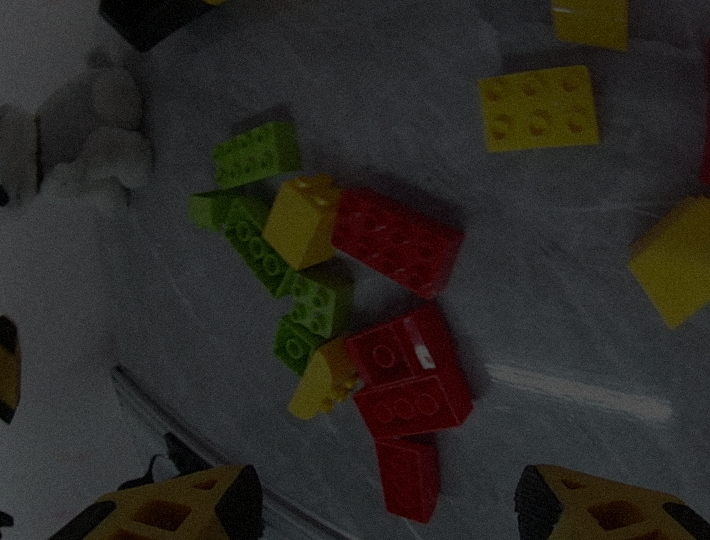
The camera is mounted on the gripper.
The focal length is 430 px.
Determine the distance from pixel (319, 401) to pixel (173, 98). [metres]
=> 0.28 m
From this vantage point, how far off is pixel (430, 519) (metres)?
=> 0.26 m
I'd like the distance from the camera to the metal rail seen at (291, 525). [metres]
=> 0.39 m
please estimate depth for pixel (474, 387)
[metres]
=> 0.22 m
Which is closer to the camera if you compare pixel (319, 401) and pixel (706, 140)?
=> pixel (706, 140)
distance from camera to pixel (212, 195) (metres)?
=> 0.28 m
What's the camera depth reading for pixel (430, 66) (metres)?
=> 0.19 m
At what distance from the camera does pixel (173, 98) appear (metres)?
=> 0.33 m
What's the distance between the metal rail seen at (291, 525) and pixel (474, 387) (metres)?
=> 0.30 m
